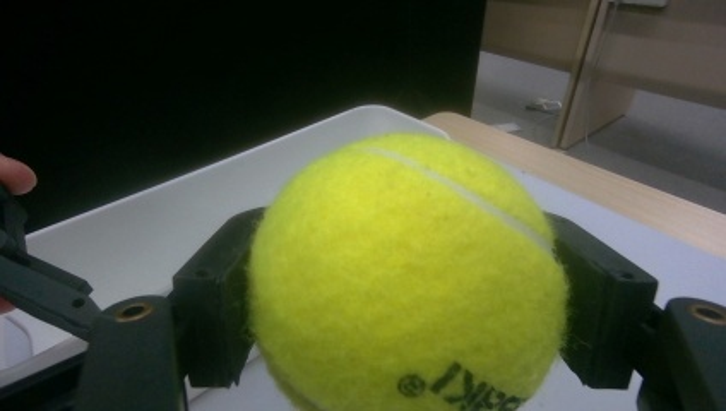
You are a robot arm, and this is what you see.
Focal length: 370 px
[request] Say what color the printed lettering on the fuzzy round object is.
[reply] black
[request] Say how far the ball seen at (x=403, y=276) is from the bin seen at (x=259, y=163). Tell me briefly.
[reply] It's about 23.5 centimeters.
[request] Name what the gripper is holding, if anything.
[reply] a tennis ball
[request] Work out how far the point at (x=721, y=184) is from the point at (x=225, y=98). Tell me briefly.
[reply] I'd say 183.8 centimeters.
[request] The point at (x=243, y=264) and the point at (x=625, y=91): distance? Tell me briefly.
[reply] Straight line: 220.5 centimeters.
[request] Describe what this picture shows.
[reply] A black gripper holds a yellow-green tennis ball in front of a white bin, with a fingertip at the left edge and a carpeted floor in the background.
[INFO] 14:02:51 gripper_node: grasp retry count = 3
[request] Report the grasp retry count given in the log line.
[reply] The grasp retry count is 3.
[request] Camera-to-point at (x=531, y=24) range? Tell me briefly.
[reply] Close to 155.4 centimeters.
